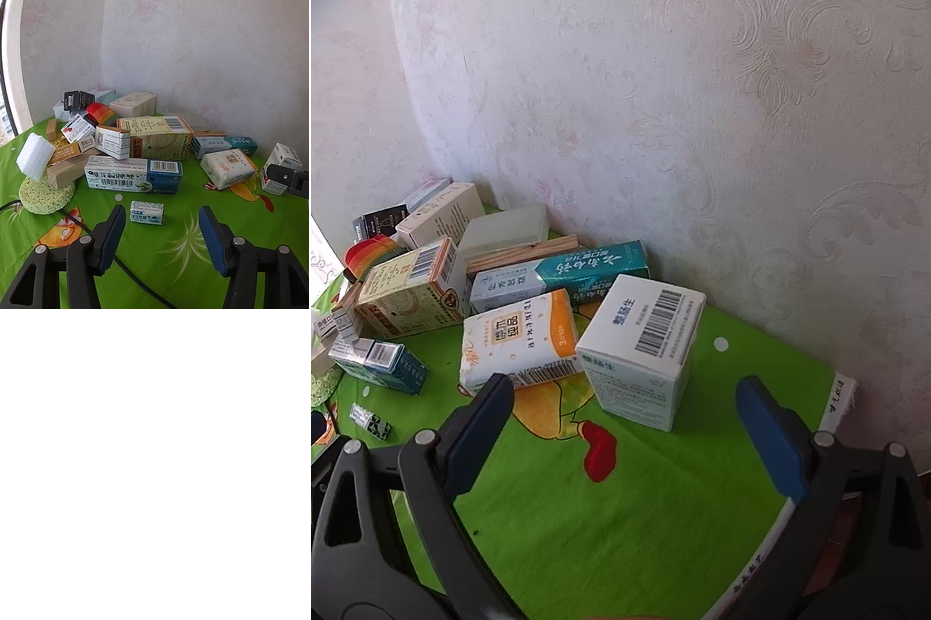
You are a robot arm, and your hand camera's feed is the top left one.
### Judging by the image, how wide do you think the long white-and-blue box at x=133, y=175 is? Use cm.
4.0

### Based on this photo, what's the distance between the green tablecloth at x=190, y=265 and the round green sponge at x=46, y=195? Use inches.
6.7

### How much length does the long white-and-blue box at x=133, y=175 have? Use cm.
10.9

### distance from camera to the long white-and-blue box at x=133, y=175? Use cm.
17.5

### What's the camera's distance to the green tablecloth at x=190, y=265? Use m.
0.133

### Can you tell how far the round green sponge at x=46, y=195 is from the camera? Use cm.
14.7

